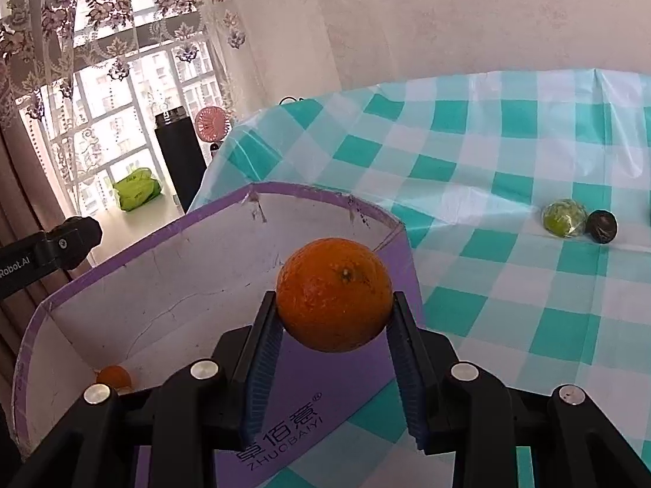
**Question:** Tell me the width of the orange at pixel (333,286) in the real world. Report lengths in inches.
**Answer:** 1.4 in.

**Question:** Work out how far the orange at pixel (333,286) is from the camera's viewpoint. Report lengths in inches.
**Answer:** 4.1 in.

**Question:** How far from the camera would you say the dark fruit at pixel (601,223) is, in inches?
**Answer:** 12.7 in.

